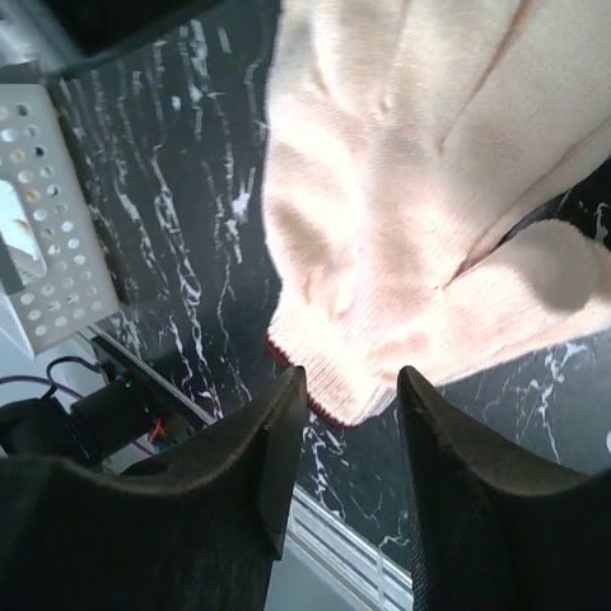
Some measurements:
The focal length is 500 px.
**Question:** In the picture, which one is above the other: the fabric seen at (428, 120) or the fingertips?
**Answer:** In the picture, the fabric seen at (428, 120) is above the fingertips.

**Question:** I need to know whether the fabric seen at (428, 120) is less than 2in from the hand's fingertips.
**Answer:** no

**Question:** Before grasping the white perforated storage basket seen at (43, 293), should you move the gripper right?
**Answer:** no

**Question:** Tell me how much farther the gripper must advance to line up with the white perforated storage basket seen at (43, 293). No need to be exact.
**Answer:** I'd say 0.19m.

